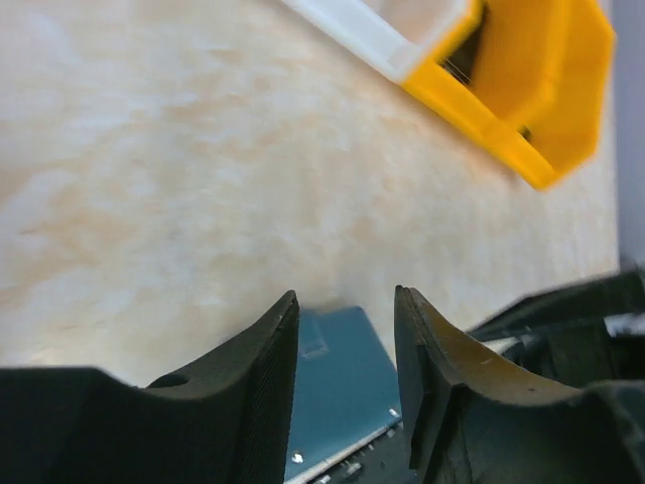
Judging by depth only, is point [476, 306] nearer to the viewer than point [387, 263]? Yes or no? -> no
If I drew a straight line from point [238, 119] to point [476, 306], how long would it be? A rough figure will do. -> 31 cm
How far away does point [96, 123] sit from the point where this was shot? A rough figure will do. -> 23 cm
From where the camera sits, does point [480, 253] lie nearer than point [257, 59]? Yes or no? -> no
